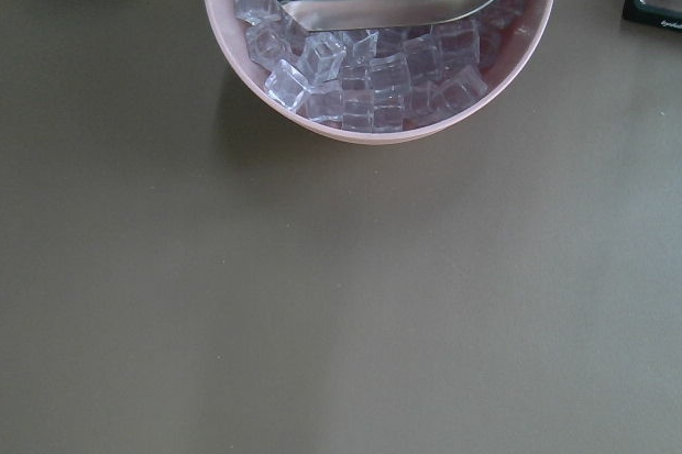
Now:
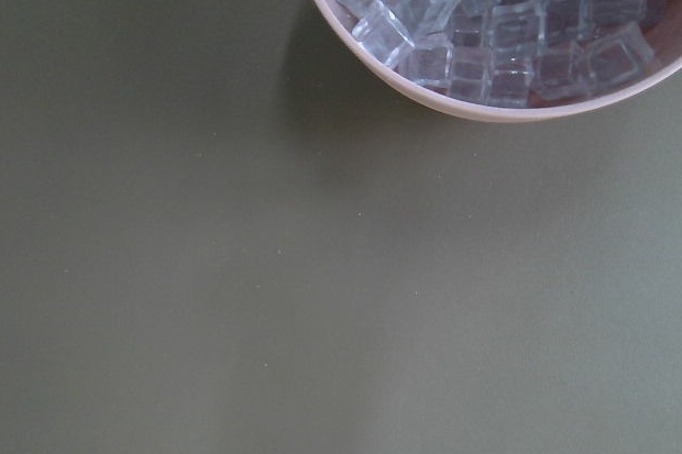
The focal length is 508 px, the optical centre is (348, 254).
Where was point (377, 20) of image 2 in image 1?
[281, 74]
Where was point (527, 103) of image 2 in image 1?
[403, 128]
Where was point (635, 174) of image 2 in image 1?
[500, 178]
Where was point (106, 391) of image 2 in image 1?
[82, 394]
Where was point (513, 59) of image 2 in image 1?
[390, 97]
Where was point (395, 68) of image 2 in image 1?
[299, 109]
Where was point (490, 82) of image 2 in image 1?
[372, 115]
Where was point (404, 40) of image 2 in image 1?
[302, 88]
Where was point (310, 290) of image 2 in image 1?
[252, 292]
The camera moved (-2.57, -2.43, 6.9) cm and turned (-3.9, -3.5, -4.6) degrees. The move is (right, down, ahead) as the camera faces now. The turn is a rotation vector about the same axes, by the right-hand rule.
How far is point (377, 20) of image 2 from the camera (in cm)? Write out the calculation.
In image 1: (281, 74)
Lens distortion: small
Without the rotation = (281, 74) rotated by (3.9, 3.5, 4.6) degrees = (327, 31)
Disparity in x = 327 - 377 = -50 px
Pixels from centre = 327 - 348 = -21 px
Depth = (focal length · move right - pixels from centre · move ahead) / disparity = (508 · (-2.57) - (-21) · 6.9) / (-50) = (-1305.56 - (-144.9)) / (-50) = -1160.66 / (-50) = 23.2 cm
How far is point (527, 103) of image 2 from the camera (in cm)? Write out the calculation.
In image 1: (403, 128)
Lens distortion: small
Without the rotation = (403, 128) rotated by (3.9, 3.5, 4.6) degrees = (448, 96)
Disparity in x = 448 - 527 = -79 px
Pixels from centre = 448 - 348 = 100 px
Depth = (focal length · move right - pixels from centre · move ahead) / disparity = (508 · (-2.57) - 100 · 6.9) / (-79) = (-1305.56 - 690) / (-79) = -1995.56 / (-79) = 25.3 cm
